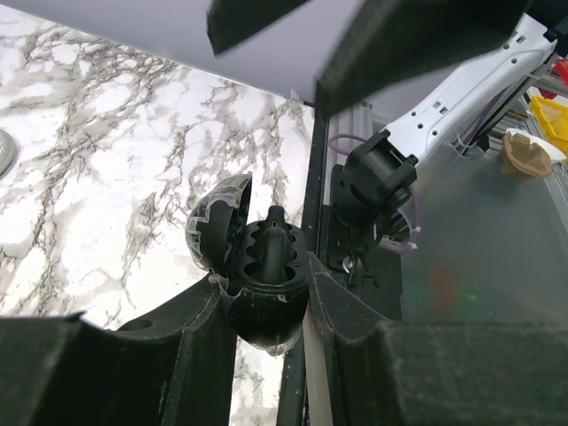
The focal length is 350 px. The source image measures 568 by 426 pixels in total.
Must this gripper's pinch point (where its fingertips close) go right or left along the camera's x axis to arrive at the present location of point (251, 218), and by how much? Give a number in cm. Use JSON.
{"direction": "left", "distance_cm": 4.2}

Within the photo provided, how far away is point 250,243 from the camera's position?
11.1 cm

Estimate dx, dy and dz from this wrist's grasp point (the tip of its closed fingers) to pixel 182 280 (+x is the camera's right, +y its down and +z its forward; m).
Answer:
(-0.117, 0.056, 0.261)

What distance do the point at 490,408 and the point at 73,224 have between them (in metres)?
0.466

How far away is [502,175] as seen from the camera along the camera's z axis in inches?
28.66

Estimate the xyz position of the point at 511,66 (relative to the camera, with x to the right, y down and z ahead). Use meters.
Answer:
(0.241, -0.161, 0.367)

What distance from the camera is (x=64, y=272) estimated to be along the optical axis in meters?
0.377

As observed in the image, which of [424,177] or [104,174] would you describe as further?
[424,177]

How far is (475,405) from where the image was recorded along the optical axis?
0.030 m

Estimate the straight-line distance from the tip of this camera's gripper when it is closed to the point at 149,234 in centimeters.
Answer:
32.6

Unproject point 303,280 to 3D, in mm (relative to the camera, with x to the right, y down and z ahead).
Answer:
(5, 19, 103)

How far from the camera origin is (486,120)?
2.225 feet

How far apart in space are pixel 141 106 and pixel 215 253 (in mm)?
536

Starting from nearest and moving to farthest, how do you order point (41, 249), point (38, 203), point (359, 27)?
point (359, 27) < point (41, 249) < point (38, 203)

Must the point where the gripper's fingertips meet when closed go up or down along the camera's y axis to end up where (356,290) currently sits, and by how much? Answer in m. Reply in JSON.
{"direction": "down", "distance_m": 0.079}

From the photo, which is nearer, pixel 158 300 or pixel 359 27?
pixel 359 27

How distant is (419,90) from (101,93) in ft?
1.880

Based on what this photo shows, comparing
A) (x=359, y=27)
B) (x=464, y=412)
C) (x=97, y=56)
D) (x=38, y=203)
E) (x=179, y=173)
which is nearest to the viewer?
(x=464, y=412)

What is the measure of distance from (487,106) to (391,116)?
17.9cm

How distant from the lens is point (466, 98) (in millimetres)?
384

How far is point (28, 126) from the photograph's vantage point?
468mm

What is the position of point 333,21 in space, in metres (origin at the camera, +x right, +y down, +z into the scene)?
(0.081, -0.337, 0.594)

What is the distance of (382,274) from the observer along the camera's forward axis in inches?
19.47

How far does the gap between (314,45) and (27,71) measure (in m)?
0.466

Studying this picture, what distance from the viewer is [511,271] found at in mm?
576

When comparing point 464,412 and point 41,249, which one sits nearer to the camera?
point 464,412

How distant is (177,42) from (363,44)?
2.171 feet
